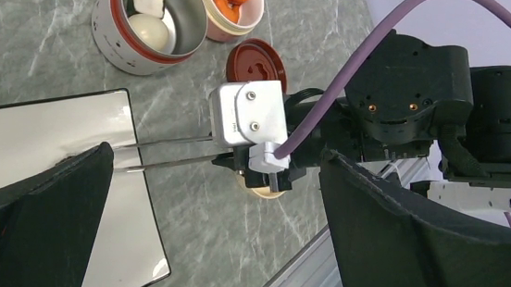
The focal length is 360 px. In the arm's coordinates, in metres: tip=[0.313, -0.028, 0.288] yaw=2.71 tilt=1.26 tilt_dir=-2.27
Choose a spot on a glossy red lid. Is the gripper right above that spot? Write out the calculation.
Glossy red lid: at (254, 61)
Spot straight below the gripper: (46, 188)
Offset right in the image ≈ 0.272 m
Offset up in the image ≈ 0.213 m
Image right, in the arm's axes = (cos(yaw), sin(yaw)) = (cos(2.71), sin(2.71)) = (-0.908, 0.418)
Image up, in the arm's axes = (-sin(yaw), cos(yaw)) = (-0.418, -0.908)
Move = offset right · image right + offset up · image up = 0.272 · (-0.908, 0.418) + 0.213 · (-0.418, -0.908) = (-0.336, -0.080) m
New position = tip + move = (0.313, -0.028) + (-0.336, -0.080) = (-0.023, -0.108) m
Distance to move = √((-0.336)² + (-0.080)²) = 0.345 m
Lined up (within 0.02 m)? 0.345 ≥ 0.02, so no
